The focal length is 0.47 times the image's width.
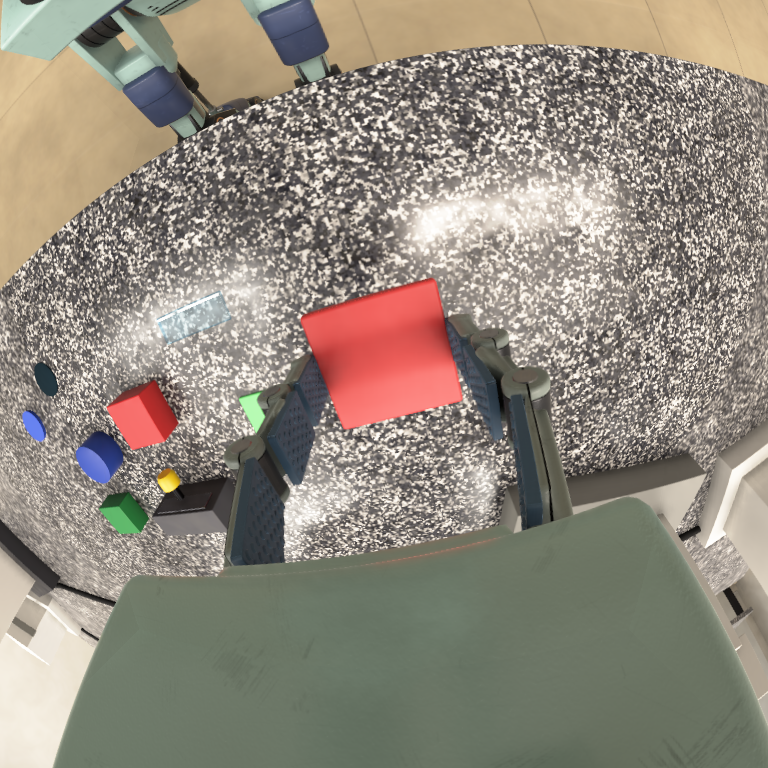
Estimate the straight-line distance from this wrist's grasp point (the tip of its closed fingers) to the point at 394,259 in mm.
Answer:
265

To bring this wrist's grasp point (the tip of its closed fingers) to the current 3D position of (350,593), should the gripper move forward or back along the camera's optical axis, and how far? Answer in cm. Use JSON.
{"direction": "back", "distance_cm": 12.8}

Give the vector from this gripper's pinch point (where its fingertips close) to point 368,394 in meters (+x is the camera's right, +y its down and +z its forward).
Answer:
(-0.009, 0.011, 0.025)

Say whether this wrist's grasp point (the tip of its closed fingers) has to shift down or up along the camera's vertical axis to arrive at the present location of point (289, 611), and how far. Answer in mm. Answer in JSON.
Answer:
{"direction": "down", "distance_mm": 36}

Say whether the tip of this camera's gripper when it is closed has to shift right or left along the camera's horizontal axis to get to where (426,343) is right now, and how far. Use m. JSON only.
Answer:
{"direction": "right", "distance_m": 0.021}

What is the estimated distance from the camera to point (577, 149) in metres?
0.33

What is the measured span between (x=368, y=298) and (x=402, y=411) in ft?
0.22

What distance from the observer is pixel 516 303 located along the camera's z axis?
0.42m

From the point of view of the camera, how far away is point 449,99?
309 mm

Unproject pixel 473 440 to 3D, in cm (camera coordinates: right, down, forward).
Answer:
(13.1, 8.2, 51.4)

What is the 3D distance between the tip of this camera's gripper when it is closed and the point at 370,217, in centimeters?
27.3

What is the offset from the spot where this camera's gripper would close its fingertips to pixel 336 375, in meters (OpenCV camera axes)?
(-0.025, 0.001, 0.019)

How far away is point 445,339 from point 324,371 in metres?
0.07

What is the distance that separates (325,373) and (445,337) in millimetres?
65

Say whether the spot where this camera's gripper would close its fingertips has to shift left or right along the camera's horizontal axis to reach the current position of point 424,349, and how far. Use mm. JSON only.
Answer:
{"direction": "right", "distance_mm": 20}

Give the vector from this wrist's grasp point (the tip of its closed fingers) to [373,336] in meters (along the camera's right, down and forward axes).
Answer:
(-0.005, -0.018, 0.009)

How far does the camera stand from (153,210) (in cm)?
35.6

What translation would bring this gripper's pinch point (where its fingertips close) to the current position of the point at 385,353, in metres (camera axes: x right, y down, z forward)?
(0.001, -0.010, 0.014)

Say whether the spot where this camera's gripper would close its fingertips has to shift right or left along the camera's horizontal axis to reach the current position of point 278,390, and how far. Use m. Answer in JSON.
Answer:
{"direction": "left", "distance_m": 0.046}

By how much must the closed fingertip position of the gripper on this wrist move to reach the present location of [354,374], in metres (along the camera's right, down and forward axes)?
(-0.016, 0.000, 0.019)
